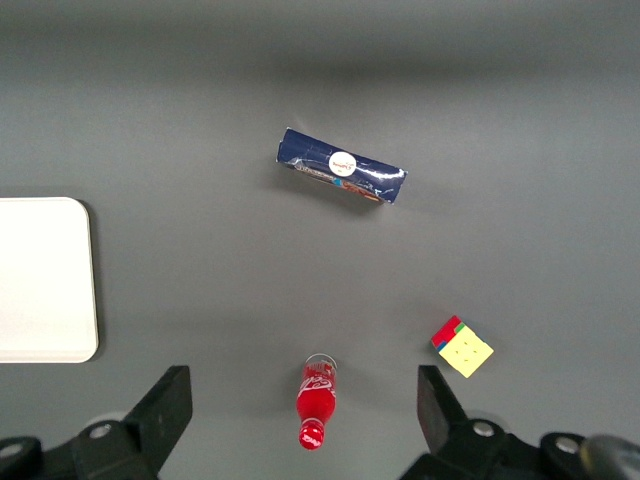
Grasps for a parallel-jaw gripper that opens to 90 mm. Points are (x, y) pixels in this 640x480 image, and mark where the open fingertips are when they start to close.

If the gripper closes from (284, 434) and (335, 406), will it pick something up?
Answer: Yes

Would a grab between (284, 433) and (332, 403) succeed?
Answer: Yes

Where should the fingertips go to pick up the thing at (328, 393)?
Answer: [[293, 409], [331, 440]]

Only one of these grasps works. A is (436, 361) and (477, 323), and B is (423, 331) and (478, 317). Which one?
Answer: A

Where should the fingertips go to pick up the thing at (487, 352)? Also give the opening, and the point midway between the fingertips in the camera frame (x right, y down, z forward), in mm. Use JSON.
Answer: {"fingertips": [[437, 362], [478, 324]], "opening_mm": 85, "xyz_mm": [201, 156, 580]}

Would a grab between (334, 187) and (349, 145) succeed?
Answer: Yes

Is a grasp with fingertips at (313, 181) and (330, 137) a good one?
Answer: Yes

